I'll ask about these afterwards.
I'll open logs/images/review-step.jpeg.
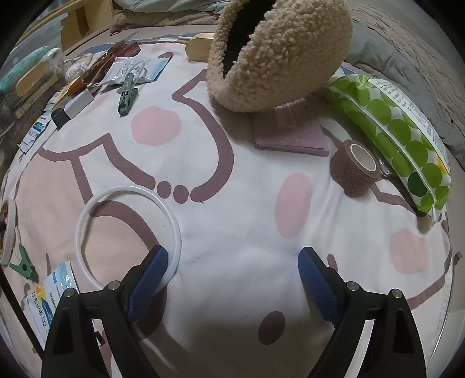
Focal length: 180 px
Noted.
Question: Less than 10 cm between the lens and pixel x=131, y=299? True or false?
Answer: true

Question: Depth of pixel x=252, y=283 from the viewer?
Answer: 10.5 cm

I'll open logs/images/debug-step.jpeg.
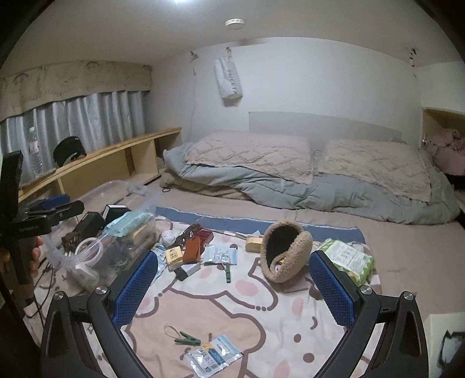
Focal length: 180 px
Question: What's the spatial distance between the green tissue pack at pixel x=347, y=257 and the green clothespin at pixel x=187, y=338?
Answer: 42.6 cm

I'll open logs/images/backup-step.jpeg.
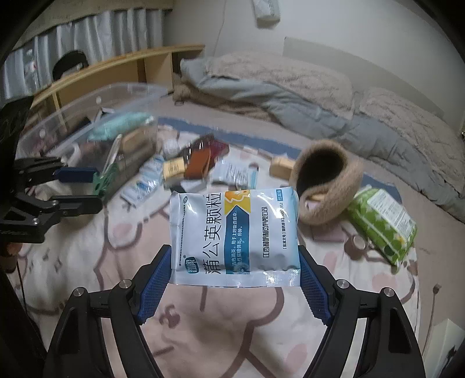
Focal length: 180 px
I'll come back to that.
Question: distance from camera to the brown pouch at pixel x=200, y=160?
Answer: 39.8 cm

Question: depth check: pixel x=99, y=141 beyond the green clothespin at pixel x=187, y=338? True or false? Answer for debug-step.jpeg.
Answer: true

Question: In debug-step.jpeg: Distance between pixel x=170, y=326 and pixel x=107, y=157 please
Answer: 118.9 cm

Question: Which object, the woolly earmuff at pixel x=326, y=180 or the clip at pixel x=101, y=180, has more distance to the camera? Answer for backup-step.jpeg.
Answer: the woolly earmuff

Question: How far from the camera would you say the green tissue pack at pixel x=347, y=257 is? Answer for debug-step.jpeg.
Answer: 37.9 cm

